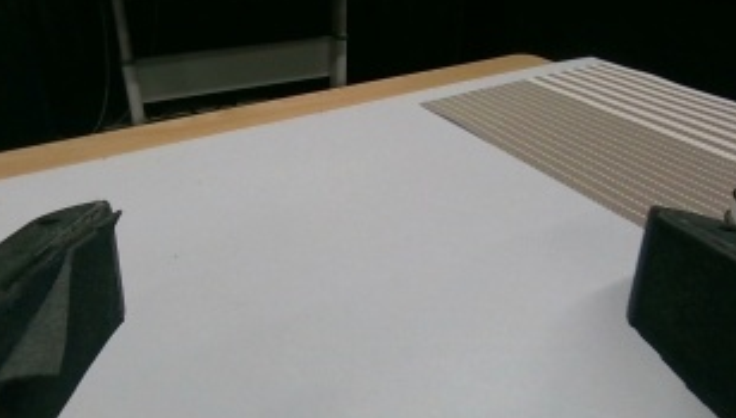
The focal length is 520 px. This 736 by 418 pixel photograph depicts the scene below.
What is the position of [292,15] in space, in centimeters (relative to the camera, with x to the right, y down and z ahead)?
(-26.1, -66.5, 174.9)

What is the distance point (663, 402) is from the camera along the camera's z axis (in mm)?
241

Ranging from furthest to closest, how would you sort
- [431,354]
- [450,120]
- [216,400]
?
[450,120]
[431,354]
[216,400]

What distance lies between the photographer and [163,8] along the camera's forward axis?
1.541 metres

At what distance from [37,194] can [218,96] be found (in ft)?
4.829

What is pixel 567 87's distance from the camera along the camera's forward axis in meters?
0.580

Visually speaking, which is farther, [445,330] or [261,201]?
[261,201]

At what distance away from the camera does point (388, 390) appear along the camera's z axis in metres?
0.236

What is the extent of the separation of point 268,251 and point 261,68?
1576 mm

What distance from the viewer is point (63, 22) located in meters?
1.446

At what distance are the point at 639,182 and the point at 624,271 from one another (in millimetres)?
118

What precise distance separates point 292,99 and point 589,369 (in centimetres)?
39.6

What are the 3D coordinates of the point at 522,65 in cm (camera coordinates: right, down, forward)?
(19.8, -18.6, 68.7)

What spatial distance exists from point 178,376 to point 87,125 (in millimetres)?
1655

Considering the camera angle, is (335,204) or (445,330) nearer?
(445,330)

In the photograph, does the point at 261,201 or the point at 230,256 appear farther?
the point at 261,201

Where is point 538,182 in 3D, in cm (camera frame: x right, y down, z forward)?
(12.8, -2.0, 40.3)

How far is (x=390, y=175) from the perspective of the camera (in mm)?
403

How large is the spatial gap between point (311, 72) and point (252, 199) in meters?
1.591

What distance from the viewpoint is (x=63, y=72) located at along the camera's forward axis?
4.938 ft

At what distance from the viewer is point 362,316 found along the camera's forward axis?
0.274 meters

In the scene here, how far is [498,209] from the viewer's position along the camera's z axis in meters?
0.371

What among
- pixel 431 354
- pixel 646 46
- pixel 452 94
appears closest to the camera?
pixel 431 354
